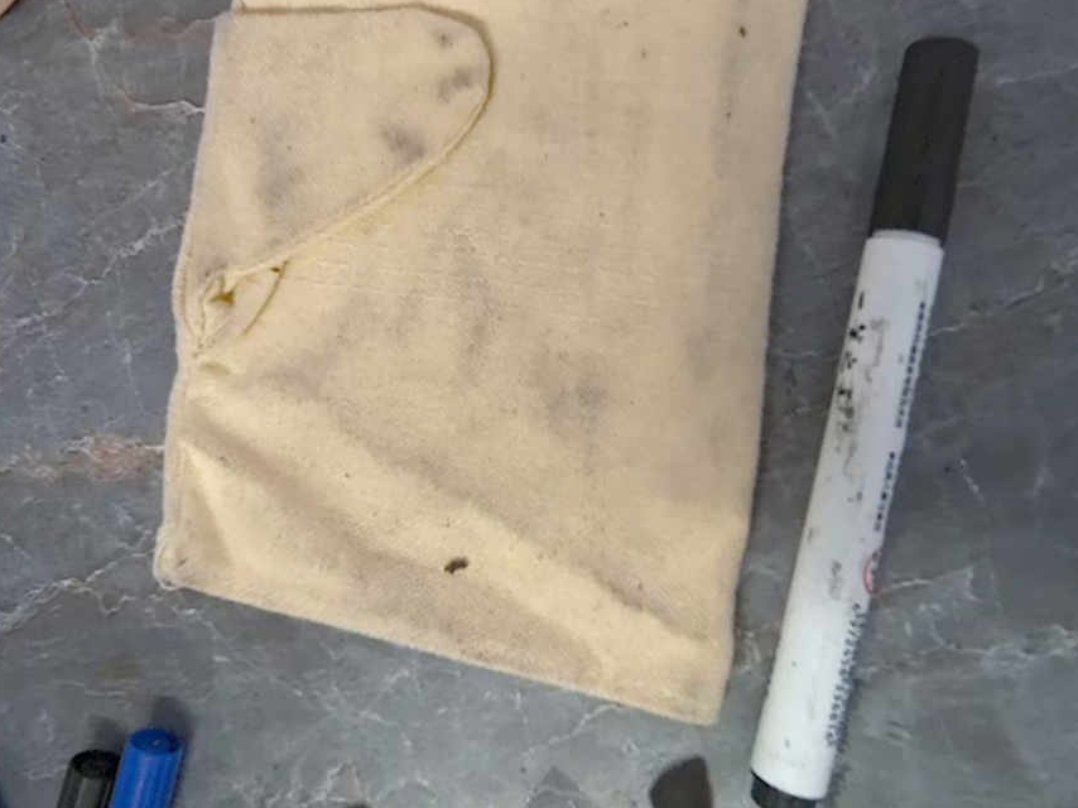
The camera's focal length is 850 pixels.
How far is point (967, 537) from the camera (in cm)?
16.0
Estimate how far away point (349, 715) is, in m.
0.194
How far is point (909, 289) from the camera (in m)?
0.153
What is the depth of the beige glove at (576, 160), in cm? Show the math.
Real size ≈ 12.8 cm
Opposite edges: (206, 120), (779, 182)
Size in pixels = √((779 - 206)² + (182 - 120)²) = 576 px
Depth = focal length × real size / size in pixels = 850 × 12.8 / 576 = 18.9 cm
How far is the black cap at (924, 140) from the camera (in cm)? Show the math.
Real size ≈ 3.4 cm
Opposite edges: (909, 230), (943, 37)
Size in pixels = √((943 - 909)² + (230 - 37)²) = 196 px
Depth = focal length × real size / size in pixels = 850 × 3.4 / 196 = 14.7 cm
